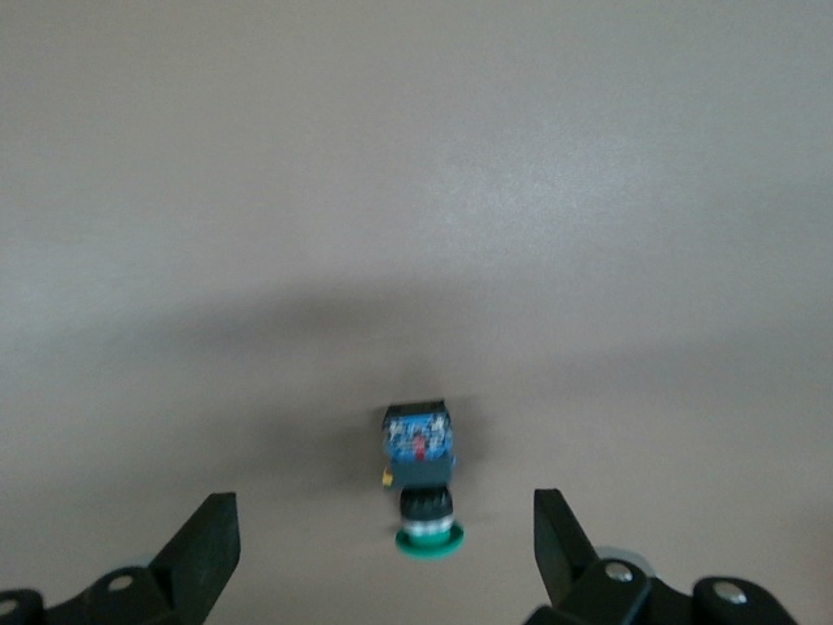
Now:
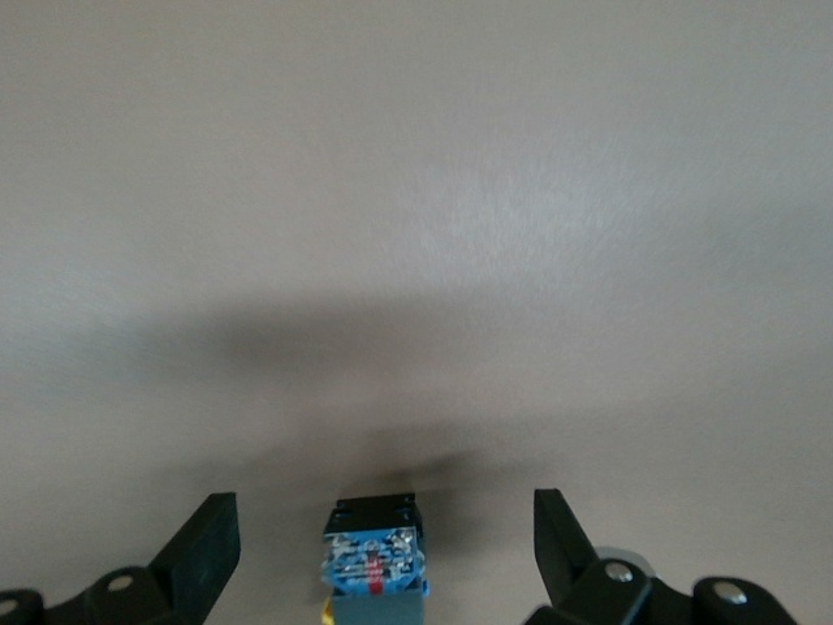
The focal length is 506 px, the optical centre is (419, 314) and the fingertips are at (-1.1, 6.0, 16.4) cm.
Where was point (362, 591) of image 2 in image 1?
[410, 459]
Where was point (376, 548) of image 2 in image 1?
[420, 430]
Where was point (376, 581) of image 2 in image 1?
[420, 452]
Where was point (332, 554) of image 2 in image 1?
[390, 434]
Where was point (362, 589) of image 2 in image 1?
[410, 457]
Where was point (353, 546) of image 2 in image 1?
[404, 428]
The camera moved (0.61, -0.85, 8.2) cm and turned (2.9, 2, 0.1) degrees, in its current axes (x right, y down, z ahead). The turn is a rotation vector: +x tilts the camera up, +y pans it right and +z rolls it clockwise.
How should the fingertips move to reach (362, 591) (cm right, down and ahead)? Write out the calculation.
Match in image 1: (410, 459)
Lens distortion: small
Without the rotation = (410, 459) rotated by (-2.9, -2, -0.1) degrees = (392, 487)
Shift in y = 487 − 591 = -104 px
Pixels from centre = 487 − 314 = 173 px
Depth = (focal length × move down − pixels from centre × move ahead) / shift = (506 × (-0.85) − 173 × 8.2) / (-104) = (-430.1 − 1418.6) / (-104) = -1848.7 / (-104) = 17.8 cm
Right of the camera ≈ -2.0 cm
Down from the camera ≈ 9.9 cm
From the fingertips = (right, down, depth) − fingertips = (-2.0, 9.9, 17.8) − (-1.1, 6.0, 16.4) = (-0.9, 3.9, 1.4) cm
Would closing now pinch that exact spot? no
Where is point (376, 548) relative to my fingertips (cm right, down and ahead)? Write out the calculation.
Match in image 1: (420, 430)
Lens distortion: small
Without the rotation = (420, 430) rotated by (-2.9, -2, -0.1) degrees = (402, 457)
Shift in y = 457 − 548 = -91 px
Pixels from centre = 457 − 314 = 143 px
Depth = (focal length × move down − pixels from centre × move ahead) / shift = (506 × (-0.85) − 143 × 8.2) / (-91) = (-430.1 − 1172.6) / (-91) = -1602.7 / (-91) = 17.6 cm
Right of the camera = (x − centre x) × depth / focal length = (376 − 419) × 17.6 / 506 = -1.5 cm
Down from the camera = (y − centre y) × depth / focal length = (548 − 314) × 17.6 / 506 = 8.1 cm
From the fingertips = (right, down, depth) − fingertips = (-1.5, 8.1, 17.6) − (-1.1, 6.0, 16.4) = (-0.4, 2.1, 1.2) cm
Would closing now pinch that exact spot? no
